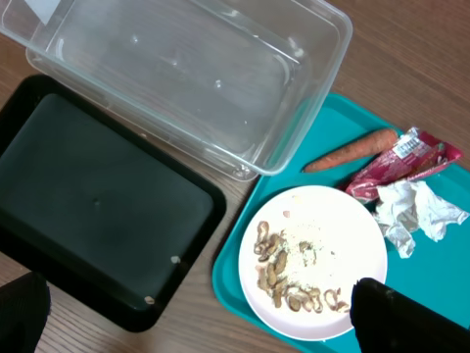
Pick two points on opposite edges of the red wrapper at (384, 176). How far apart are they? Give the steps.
Real size ~ 12.4 cm
Endpoints: (355, 197), (439, 140)
Apparent size = sqrt((439 - 355)**2 + (197 - 140)**2) = 102 px
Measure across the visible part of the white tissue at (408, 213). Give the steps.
Real size ~ 7.3 cm
Endpoints: (384, 233), (433, 194)
Apparent size = sqrt((433 - 384)**2 + (233 - 194)**2) = 63 px
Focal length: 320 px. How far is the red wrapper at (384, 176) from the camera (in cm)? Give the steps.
Distance = focal length * real size / apparent size = 320 * 12.4 / 102 = 38.9 cm
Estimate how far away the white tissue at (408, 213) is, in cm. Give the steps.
Distance = focal length * real size / apparent size = 320 * 7.3 / 63 = 37.1 cm
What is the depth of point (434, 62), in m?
0.438
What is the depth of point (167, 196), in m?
0.391
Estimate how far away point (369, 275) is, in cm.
39.8
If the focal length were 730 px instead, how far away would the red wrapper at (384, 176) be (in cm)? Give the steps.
Distance = focal length * real size / apparent size = 730 * 12.4 / 102 = 88.7 cm
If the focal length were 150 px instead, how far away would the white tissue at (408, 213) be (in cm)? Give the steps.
Distance = focal length * real size / apparent size = 150 * 7.3 / 63 = 17.4 cm
